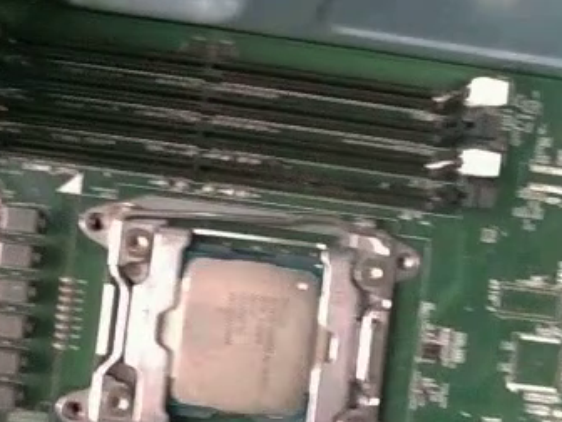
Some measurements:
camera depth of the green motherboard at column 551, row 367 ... 22 centimetres
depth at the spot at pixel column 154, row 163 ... 20 centimetres
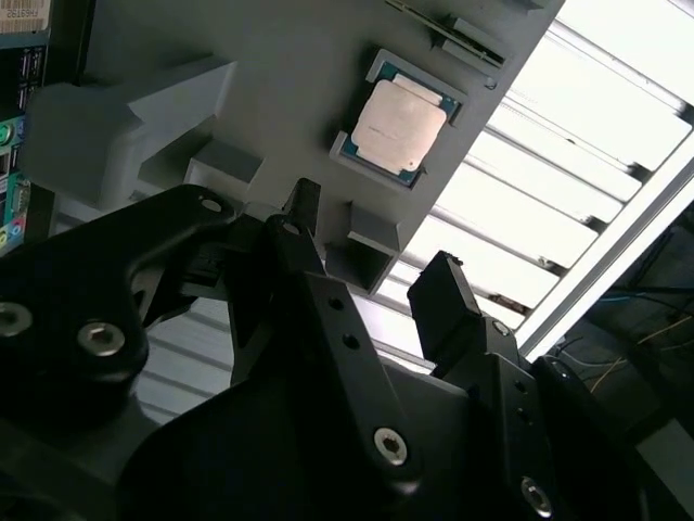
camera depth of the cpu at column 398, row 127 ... 24 centimetres
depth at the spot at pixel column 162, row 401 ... 38 centimetres
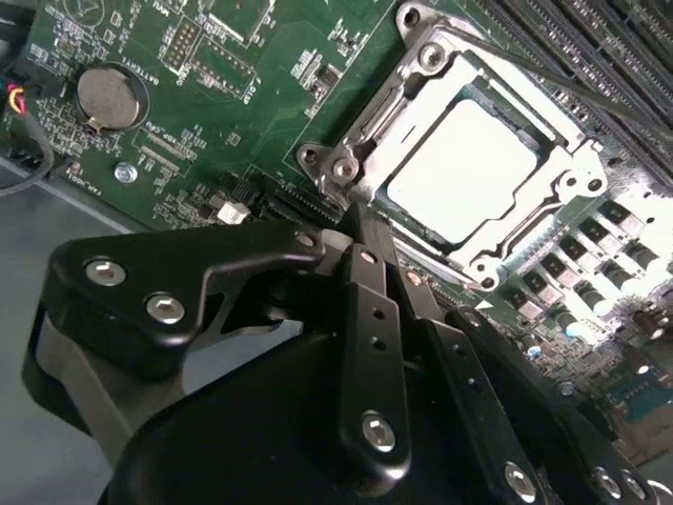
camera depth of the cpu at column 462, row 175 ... 15 centimetres
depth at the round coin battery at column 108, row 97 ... 14 centimetres
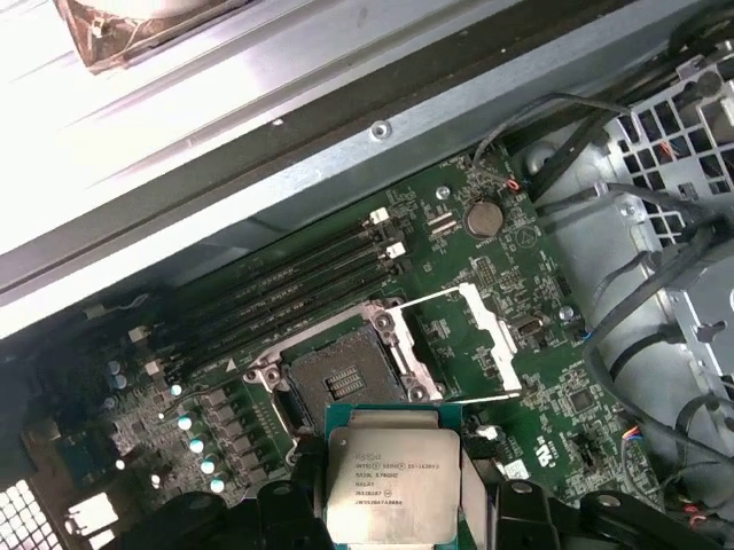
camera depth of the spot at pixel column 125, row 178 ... 29 centimetres
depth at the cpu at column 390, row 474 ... 14 centimetres
